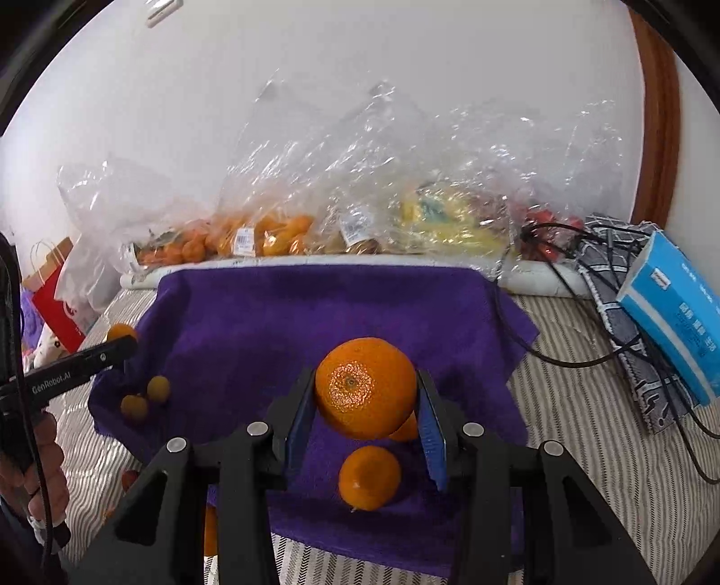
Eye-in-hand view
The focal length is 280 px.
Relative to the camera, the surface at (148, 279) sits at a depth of thirty-three centimetres.
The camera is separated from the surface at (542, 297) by twenty-four centimetres.
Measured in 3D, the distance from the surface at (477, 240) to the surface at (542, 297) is nine centimetres.
